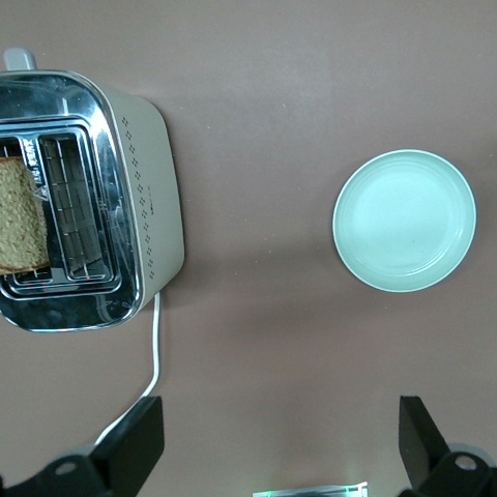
Rotating the image by a half turn, which half holds the slice at column 8, row 217, right or left? right
If this photo were rotated 180 degrees, which side of the slice at column 8, row 217 would the toaster at column 91, row 140 be on: left or right? left
When handing tools across in bottom-to-top image order, which of the slice at column 8, row 217 or the toaster at column 91, row 140 passes over first? the slice
From the camera's view, is it false that the toaster at column 91, row 140 is to the left of the gripper? no
